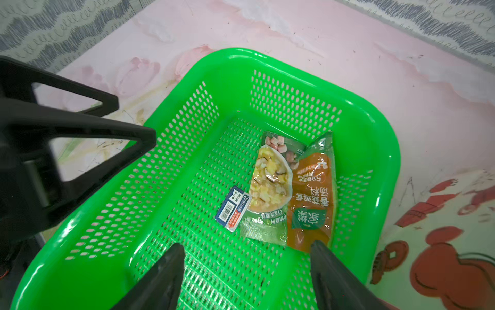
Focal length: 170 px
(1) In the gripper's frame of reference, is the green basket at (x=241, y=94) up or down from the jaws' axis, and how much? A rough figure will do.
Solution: 4 cm up
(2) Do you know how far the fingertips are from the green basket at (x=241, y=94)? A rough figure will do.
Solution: Roughly 23 cm
